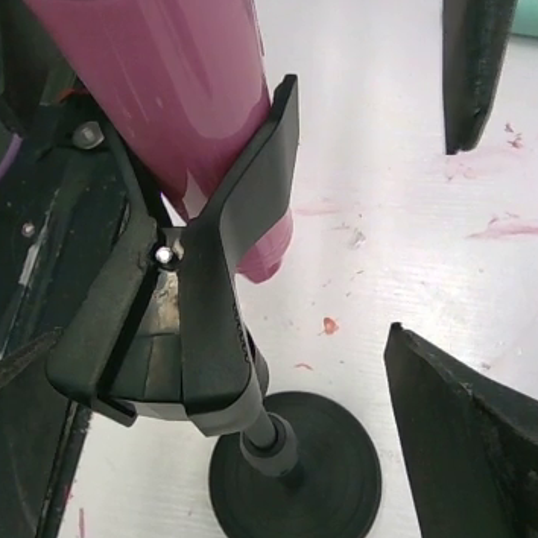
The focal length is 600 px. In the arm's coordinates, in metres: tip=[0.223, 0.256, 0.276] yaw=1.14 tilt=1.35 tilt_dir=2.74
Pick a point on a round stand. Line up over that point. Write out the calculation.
Round stand: pixel (297, 523)
Going straight down, the gripper lands at: (227, 346)
Gap right in the picture ≈ -0.001 m
Gap up in the picture ≈ -0.024 m
Picture right, in the arm's axes = (cos(yaw), sin(yaw)) = (cos(1.14), sin(1.14)) = (0.418, 0.909)
Picture up, in the arm's axes = (-sin(yaw), cos(yaw)) = (-0.909, 0.418)
Move = gap right × picture right + gap up × picture up = -0.001 × (0.418, 0.909) + (-0.024) × (-0.909, 0.418) = (0.021, -0.011) m
Goal = tip + move = (0.223, 0.256) + (0.021, -0.011) = (0.244, 0.245) m
Distance to move = √(0.021² + (-0.011)²) = 0.024 m
Lined up already (within 0.02 m)? 0.024 ≥ 0.02, so no
